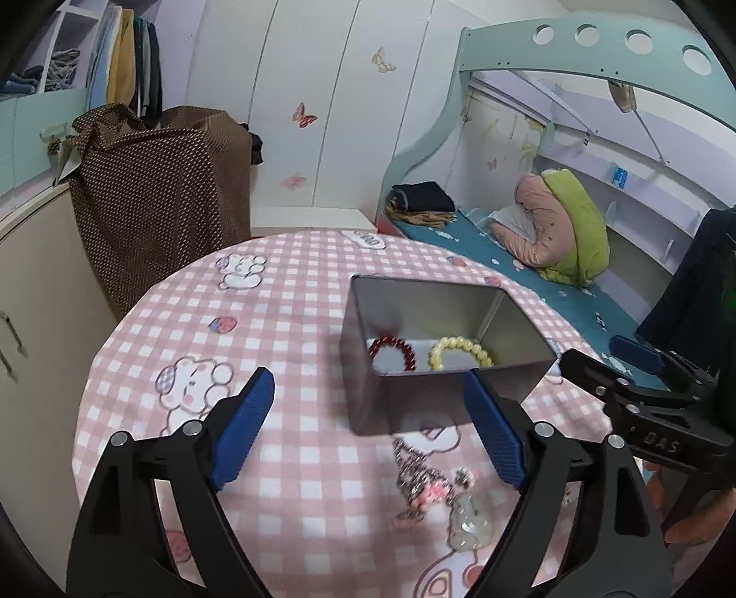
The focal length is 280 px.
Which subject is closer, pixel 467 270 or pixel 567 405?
pixel 567 405

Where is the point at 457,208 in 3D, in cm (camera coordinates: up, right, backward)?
(57.2, 58.1, -172.2)

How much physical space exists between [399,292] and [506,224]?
1.437 m

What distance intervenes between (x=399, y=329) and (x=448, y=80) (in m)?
1.618

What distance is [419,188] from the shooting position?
4.561 ft

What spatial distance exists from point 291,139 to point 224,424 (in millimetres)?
1438

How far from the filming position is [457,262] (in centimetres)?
42.8

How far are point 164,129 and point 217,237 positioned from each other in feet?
1.097

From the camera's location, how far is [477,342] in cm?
26.9

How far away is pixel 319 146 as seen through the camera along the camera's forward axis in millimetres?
1274

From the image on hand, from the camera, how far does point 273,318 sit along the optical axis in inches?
9.85

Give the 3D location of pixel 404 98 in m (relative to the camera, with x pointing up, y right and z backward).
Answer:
(1.044, 0.191, -1.225)

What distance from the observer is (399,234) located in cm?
135.2

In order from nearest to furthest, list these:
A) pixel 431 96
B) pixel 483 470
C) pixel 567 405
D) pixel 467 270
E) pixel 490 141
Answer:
1. pixel 483 470
2. pixel 567 405
3. pixel 467 270
4. pixel 431 96
5. pixel 490 141

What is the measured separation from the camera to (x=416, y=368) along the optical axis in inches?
9.03

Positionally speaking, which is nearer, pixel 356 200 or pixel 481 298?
pixel 481 298

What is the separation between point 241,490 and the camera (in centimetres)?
12.2

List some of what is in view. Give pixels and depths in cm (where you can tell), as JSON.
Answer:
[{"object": "dark red bead bracelet", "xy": [392, 352]}, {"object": "brown dotted cover", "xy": [157, 193], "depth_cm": 52.6}, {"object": "pale yellow bead bracelet", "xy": [460, 352]}, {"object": "round pink checked table", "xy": [285, 299], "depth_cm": 27.6}, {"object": "pink charm", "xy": [435, 492], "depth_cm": 13.9}, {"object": "pale jade pendant", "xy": [469, 520], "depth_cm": 12.5}]
